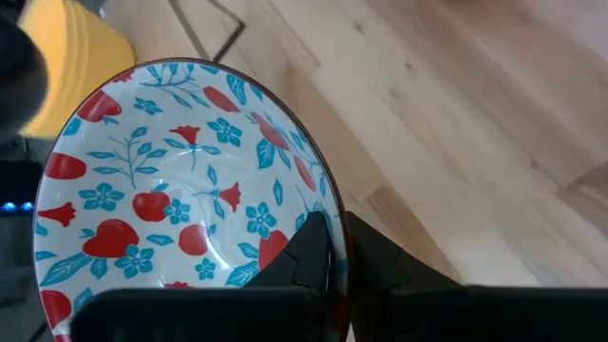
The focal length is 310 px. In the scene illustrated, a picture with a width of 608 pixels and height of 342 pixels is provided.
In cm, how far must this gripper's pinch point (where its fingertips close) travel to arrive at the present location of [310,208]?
1.1

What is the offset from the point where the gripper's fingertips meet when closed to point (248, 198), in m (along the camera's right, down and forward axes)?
(-0.035, -0.009, 0.025)

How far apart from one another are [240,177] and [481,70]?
9.14 inches

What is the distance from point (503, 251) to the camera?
24.0 centimetres

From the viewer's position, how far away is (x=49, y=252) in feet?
0.401

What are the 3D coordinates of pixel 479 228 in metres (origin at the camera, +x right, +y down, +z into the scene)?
(0.142, 0.044, 0.250)

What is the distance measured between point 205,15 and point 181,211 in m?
0.414

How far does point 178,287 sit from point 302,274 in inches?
4.05

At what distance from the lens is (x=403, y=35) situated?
295 millimetres

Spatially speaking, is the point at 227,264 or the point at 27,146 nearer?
the point at 227,264

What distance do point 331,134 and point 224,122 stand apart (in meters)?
0.218

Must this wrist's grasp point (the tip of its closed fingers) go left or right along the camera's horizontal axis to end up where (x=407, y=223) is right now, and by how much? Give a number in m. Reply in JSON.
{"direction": "right", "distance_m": 0.082}

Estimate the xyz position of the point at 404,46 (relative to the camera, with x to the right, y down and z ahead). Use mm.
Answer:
(94, -123, 294)

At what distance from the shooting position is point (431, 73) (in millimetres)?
279

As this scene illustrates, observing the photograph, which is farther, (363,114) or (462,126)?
(363,114)

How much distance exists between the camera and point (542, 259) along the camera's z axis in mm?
226

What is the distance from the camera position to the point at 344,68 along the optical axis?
0.327 meters

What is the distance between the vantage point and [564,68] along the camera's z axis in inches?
8.95

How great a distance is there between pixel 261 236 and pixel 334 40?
0.272 m

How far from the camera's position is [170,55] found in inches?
9.70

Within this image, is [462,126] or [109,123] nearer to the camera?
[109,123]

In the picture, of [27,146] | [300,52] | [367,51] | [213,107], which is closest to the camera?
[213,107]

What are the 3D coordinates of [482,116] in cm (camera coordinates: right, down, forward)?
(14.7, -4.8, 25.5)

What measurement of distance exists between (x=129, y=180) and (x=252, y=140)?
0.062 m

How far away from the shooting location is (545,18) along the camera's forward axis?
0.236 metres

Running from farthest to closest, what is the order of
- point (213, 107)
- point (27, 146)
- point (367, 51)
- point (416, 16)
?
point (27, 146), point (367, 51), point (416, 16), point (213, 107)

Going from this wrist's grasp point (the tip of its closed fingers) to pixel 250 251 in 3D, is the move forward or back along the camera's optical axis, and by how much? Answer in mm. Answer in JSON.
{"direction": "forward", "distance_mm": 26}
